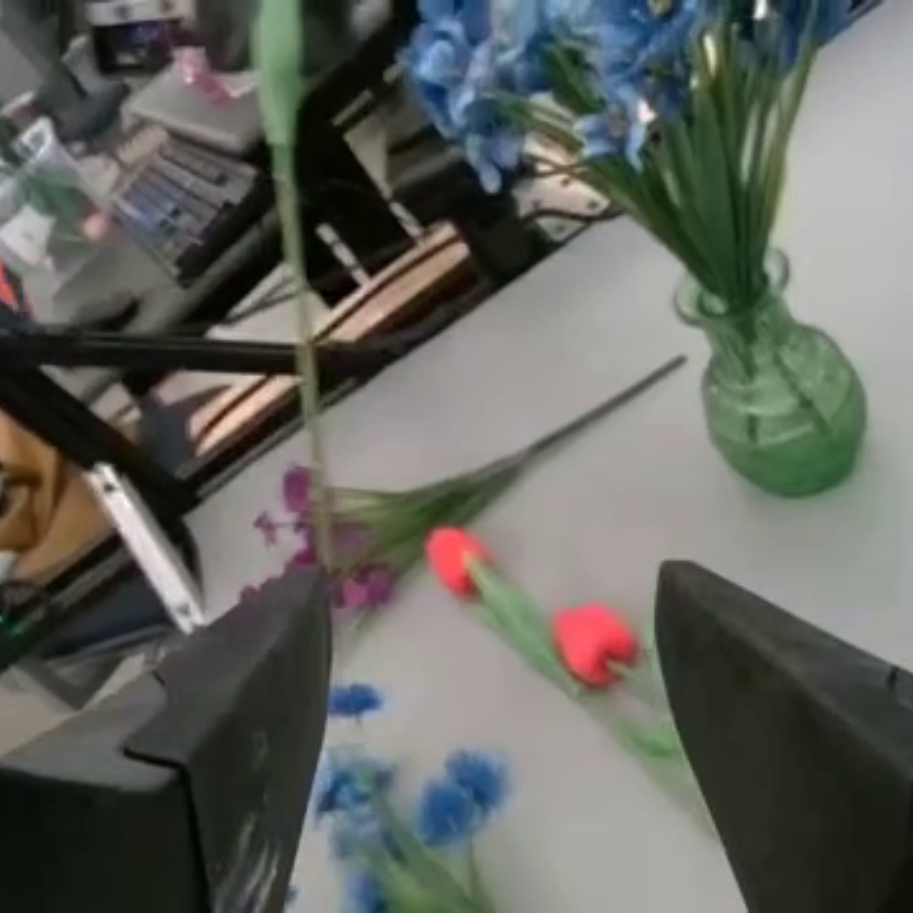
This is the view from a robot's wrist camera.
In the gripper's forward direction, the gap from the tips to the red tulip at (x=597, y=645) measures 260 mm.
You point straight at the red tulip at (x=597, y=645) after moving 78 mm to the right and 176 mm down.
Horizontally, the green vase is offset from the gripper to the right.
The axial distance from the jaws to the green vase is 275 mm.
